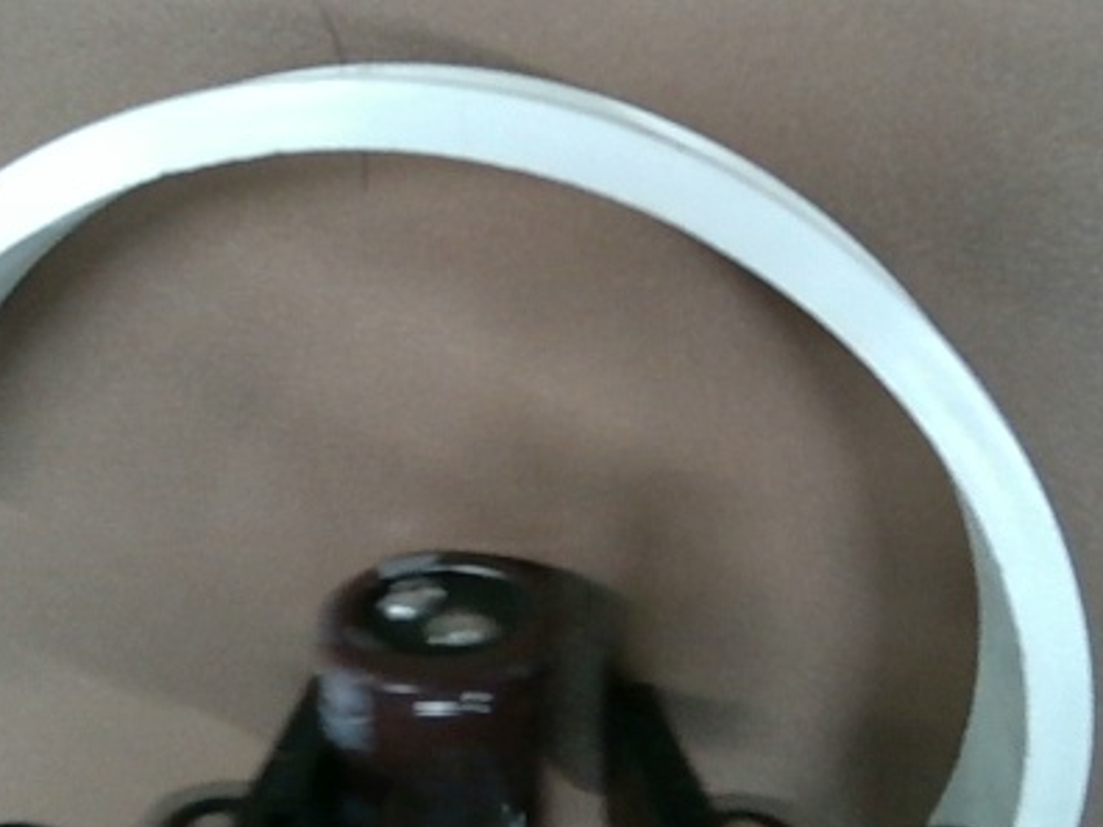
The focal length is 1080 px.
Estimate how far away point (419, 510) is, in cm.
14.6
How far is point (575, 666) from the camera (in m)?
0.152
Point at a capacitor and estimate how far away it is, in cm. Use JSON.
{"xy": [438, 647], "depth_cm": 13.1}
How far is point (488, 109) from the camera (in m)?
0.104
